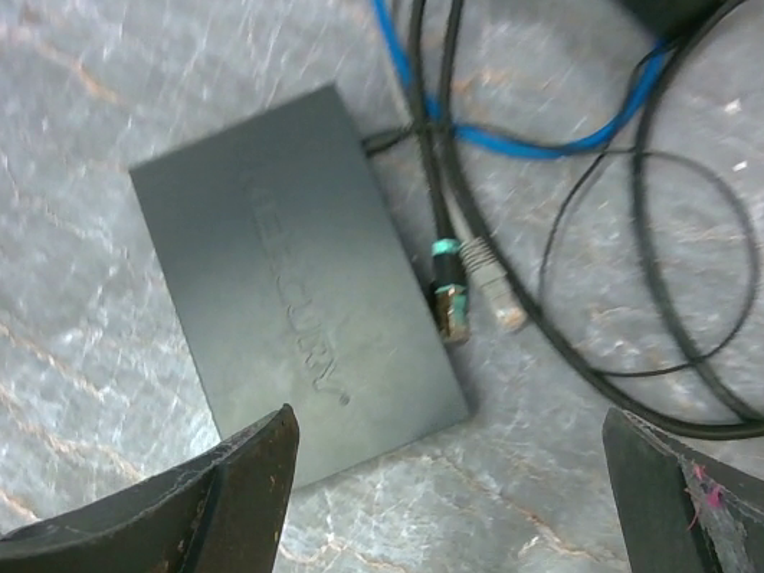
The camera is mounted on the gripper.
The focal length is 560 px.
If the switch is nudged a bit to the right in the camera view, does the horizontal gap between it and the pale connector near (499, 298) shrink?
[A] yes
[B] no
A
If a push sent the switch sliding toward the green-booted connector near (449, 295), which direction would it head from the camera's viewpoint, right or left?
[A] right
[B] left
A
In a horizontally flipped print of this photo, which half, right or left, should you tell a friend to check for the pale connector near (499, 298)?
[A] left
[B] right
A
